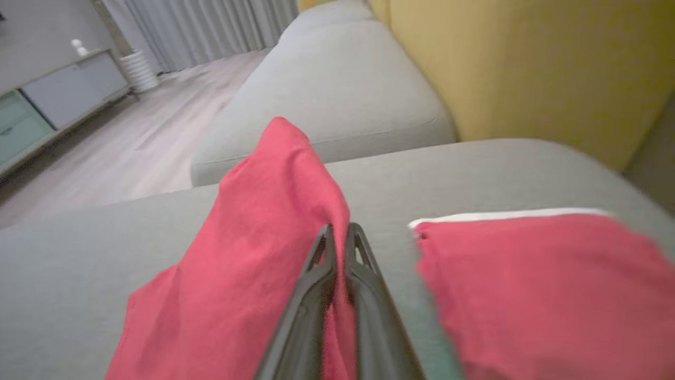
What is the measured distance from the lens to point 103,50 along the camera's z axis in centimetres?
213.3

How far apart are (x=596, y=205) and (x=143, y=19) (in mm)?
4280

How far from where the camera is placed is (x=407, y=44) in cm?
85.5

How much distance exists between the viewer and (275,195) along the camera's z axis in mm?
127

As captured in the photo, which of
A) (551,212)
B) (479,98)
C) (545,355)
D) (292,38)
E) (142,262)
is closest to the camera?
(545,355)

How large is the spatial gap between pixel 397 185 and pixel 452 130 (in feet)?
0.90

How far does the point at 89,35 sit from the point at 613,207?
3789 mm

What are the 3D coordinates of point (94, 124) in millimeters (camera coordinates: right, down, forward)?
(-2158, -762, 2215)

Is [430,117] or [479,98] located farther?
[430,117]

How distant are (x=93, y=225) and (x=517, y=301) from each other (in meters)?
0.49

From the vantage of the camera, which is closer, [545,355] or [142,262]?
[545,355]

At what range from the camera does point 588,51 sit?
32.5 cm

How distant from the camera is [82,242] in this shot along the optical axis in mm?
322

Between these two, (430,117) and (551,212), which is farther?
(430,117)

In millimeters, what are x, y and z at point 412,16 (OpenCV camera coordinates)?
(220, -575, 754)

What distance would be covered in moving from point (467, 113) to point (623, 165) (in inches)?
11.81

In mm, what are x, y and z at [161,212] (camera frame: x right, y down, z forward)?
(-233, 2, 339)

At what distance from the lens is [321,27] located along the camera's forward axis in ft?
4.13

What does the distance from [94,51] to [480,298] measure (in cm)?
316.5

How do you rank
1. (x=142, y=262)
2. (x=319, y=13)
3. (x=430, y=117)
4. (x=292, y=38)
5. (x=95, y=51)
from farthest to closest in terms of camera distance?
(x=95, y=51) → (x=319, y=13) → (x=292, y=38) → (x=430, y=117) → (x=142, y=262)

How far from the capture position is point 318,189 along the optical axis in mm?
122

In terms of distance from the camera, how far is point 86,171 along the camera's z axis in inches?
58.87

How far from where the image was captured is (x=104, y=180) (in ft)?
4.45
